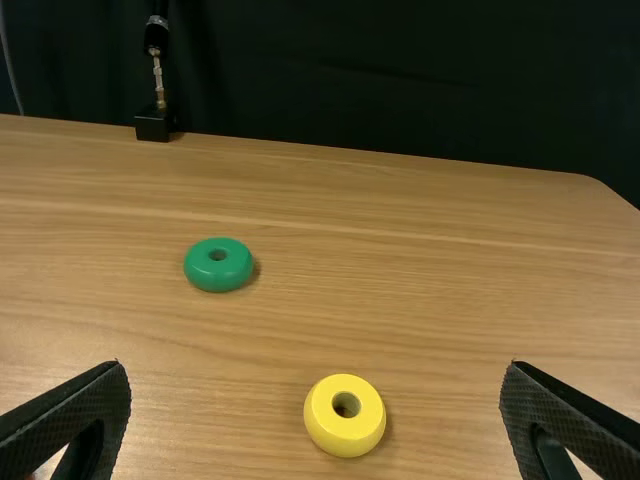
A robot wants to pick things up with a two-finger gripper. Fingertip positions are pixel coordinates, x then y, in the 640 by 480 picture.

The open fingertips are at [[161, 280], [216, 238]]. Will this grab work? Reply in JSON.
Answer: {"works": false, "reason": "slips"}

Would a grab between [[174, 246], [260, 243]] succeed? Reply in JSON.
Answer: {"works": false, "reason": "slips"}

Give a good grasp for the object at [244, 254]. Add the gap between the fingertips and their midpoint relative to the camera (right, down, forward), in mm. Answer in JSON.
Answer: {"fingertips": [[171, 274], [265, 268]], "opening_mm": 79, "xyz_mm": [-81, 25, 336]}

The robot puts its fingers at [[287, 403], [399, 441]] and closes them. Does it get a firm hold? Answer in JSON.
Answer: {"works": true}

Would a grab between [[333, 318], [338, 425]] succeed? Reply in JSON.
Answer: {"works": false, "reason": "finger_hits_object"}

